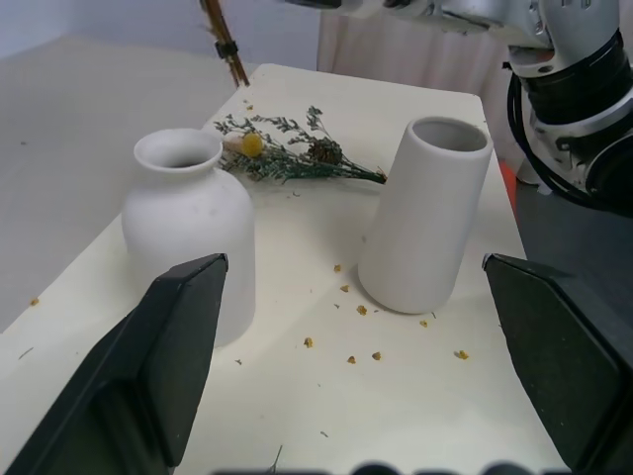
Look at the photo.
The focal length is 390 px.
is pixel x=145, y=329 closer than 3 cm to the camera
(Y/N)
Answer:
N
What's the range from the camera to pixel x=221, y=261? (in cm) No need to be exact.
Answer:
10 cm
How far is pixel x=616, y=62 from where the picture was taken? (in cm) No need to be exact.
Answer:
23 cm
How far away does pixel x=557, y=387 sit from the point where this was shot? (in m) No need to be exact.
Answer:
0.07 m
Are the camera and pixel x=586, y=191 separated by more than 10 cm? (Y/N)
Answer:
Y
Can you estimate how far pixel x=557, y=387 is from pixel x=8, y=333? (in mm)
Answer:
324 mm
